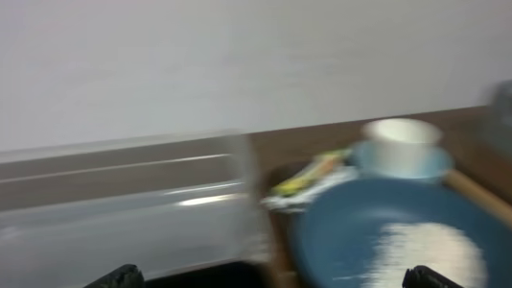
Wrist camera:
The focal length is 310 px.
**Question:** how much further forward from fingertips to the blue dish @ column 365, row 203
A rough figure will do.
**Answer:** 24 centimetres.

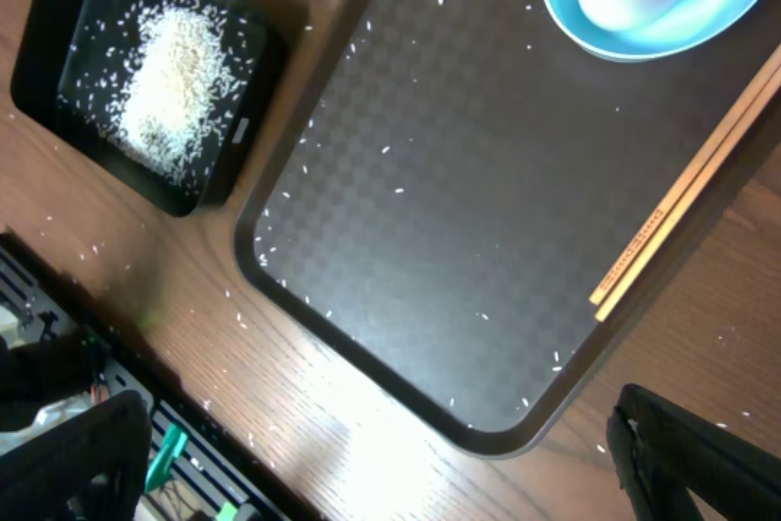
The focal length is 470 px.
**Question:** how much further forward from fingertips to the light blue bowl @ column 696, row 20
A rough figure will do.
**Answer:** 23 centimetres.

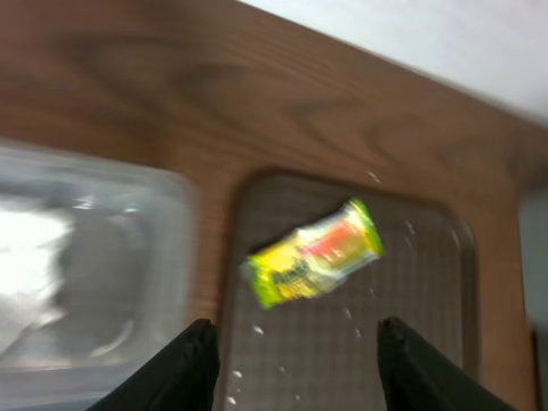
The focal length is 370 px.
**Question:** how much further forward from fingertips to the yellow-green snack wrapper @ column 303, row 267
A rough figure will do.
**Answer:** 21 centimetres.

